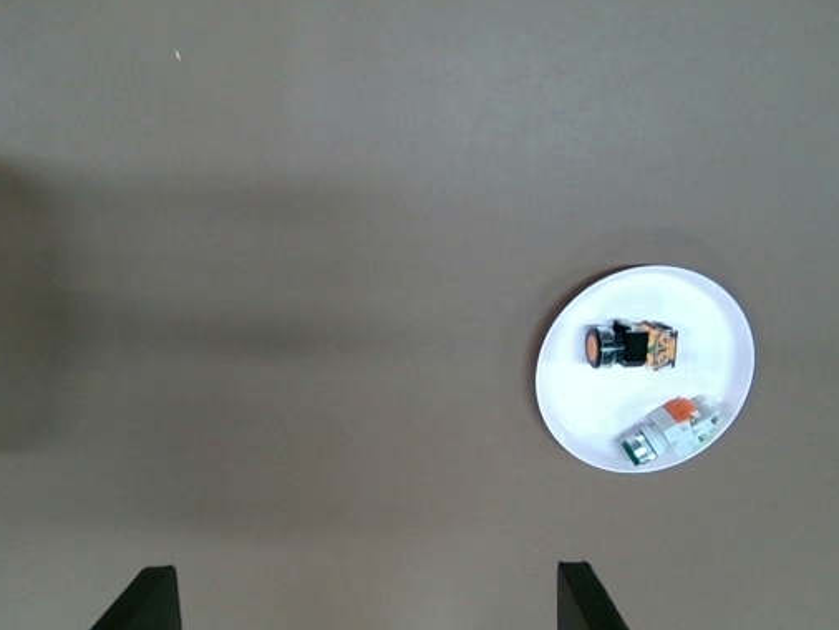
How far must I translate sideways so my jaws align with the white plate at pixel column 597, row 403? Use cm. No need to be exact. Number only. Count right as positive.
=> 18
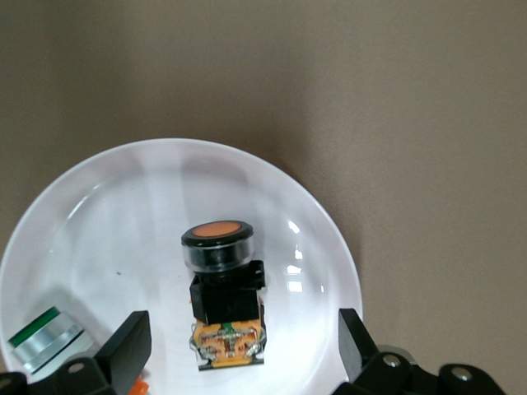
How far must I translate sideways so my jaws align with the orange switch at pixel column 221, row 284? Use cm. No need to be exact. Number only. Count right as positive.
=> -1
